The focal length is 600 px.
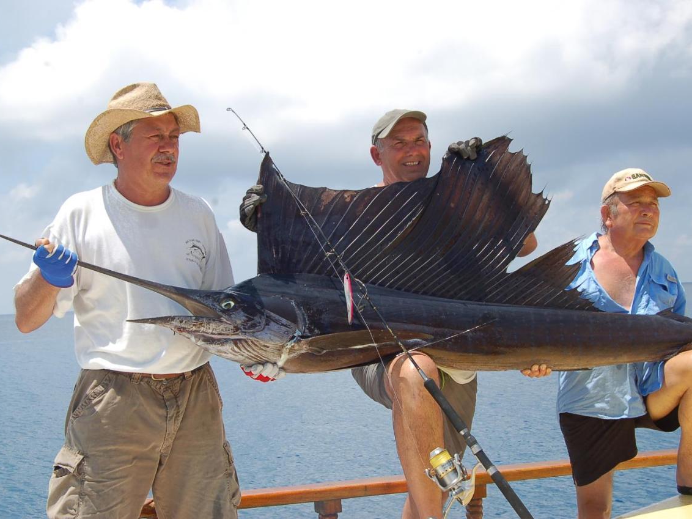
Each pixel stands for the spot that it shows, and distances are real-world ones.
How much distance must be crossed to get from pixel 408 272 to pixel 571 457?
114cm

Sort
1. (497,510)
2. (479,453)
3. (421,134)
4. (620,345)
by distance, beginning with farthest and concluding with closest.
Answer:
(497,510), (421,134), (620,345), (479,453)

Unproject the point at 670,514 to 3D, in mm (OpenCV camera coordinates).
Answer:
(1176, 924, 2196)

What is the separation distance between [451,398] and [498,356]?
0.41 m

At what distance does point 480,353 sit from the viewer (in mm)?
2028

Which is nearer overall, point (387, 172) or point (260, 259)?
point (260, 259)

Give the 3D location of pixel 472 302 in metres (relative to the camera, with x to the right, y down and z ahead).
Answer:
(0.45, 0.15, 2.15)

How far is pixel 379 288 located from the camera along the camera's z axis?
214 centimetres

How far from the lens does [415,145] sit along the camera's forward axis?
2.64m

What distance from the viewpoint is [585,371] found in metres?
2.55

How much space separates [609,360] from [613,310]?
1.09 feet

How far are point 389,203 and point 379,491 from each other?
1381 mm

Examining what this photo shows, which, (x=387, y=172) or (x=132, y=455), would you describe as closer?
(x=132, y=455)

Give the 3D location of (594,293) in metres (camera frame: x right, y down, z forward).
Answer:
(1.02, 0.14, 2.48)

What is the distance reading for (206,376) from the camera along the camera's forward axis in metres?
2.19

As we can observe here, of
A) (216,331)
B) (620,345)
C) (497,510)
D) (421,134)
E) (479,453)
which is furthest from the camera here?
(497,510)

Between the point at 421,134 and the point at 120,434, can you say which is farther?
the point at 421,134

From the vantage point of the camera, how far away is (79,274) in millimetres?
2016

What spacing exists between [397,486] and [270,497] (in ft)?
1.92

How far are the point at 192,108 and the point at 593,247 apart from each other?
5.93 feet

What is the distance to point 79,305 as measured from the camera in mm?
2045

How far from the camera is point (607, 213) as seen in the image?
8.79 feet

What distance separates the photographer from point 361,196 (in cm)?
221
